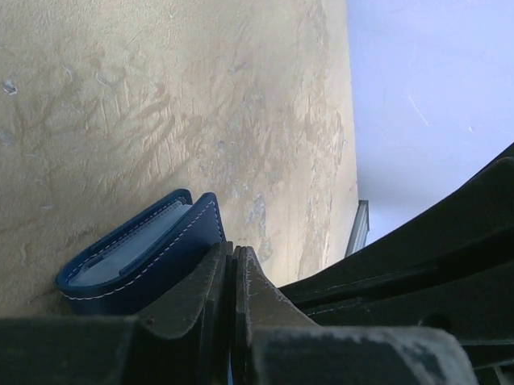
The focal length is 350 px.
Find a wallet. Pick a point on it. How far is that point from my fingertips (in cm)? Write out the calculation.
Where the fingertips would meet: pixel (233, 250), depth ≈ 14.8 cm
Wallet: pixel (138, 261), depth ≈ 10.9 cm
Forward = object depth - fingertip depth = 10.9 - 14.8 = -3.9 cm
Right of the fingertips ≈ -2.8 cm
Down from the fingertips ≈ -0.3 cm
Straight-line distance = √(forward² + right² + down²) = √((-3.9)² + (-2.8)² + (-0.3)²) = 4.8 cm
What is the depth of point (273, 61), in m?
0.26
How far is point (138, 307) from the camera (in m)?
0.11
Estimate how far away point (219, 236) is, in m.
0.15
